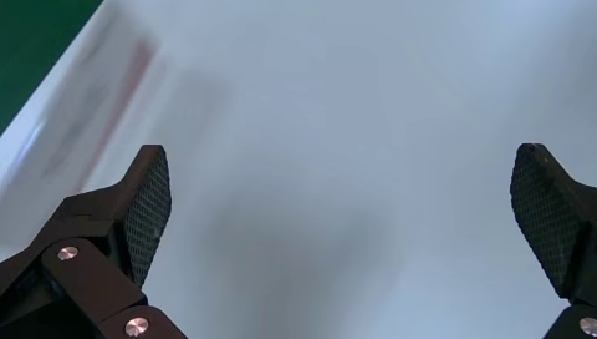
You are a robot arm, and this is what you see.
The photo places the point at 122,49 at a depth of 16.8 inches.
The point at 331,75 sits 17.2 inches from the camera.
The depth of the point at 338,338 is 16.2 inches.
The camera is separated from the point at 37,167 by 15.8 inches.
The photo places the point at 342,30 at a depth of 17.4 inches.
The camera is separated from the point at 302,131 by 16.8 inches.
